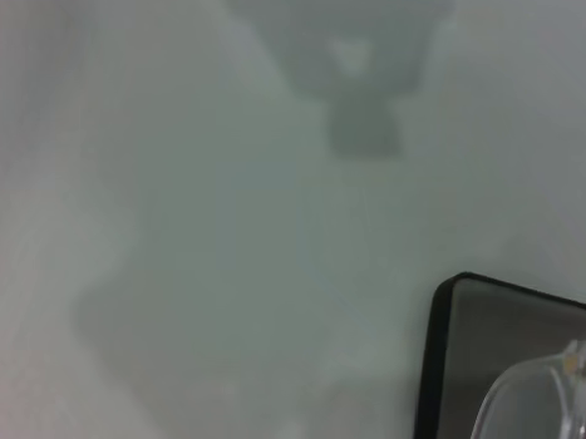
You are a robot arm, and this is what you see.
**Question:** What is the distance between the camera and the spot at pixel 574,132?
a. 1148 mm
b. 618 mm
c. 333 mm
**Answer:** c

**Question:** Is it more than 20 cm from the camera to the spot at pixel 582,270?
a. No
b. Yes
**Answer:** b

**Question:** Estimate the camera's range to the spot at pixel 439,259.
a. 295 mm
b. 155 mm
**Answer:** a

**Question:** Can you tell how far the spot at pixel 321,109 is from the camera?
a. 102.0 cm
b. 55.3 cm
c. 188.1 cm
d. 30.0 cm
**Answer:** d

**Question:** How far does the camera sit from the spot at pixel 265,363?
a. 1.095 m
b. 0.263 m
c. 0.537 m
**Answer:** b

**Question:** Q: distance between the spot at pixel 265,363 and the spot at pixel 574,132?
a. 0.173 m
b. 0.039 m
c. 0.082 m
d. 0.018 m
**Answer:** a

